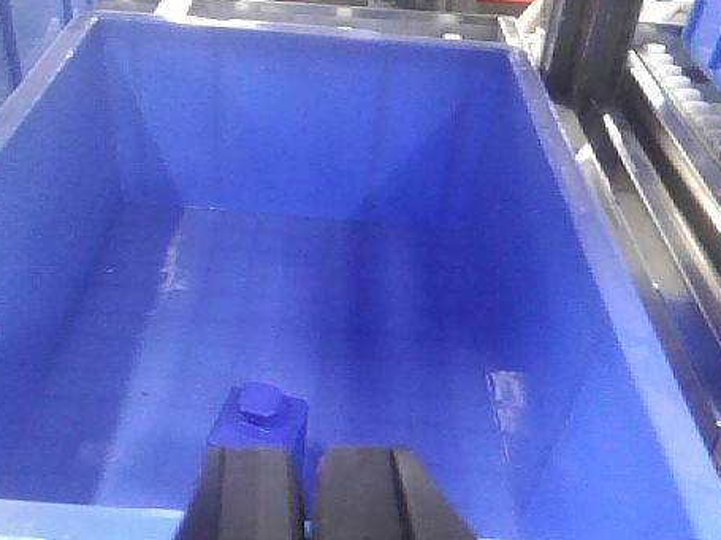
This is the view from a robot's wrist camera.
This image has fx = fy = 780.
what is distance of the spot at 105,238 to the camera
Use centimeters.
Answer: 64.4 cm.
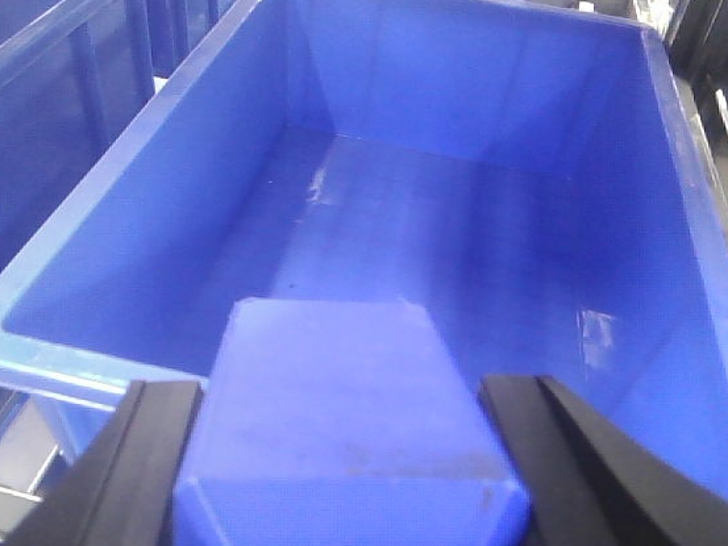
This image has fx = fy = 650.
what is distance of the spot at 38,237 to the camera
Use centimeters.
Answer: 32.6 cm.
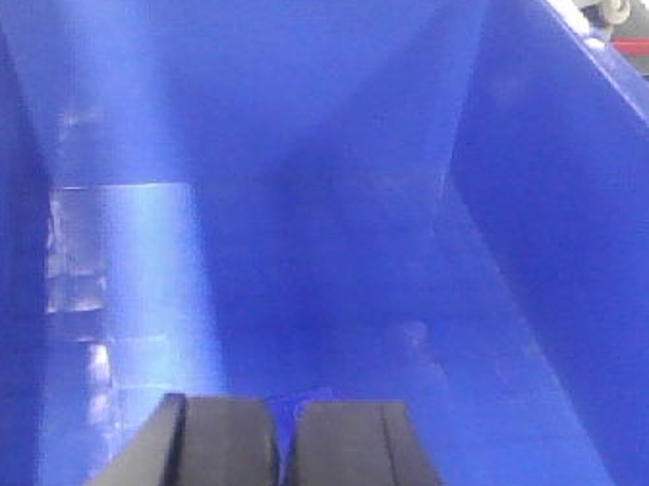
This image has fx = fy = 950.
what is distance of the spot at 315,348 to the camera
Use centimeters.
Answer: 55.2 cm.
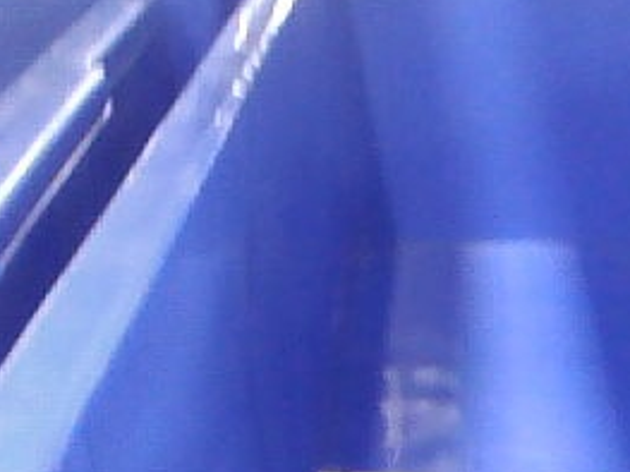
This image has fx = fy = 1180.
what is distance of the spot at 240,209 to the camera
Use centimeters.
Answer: 32.5 cm.
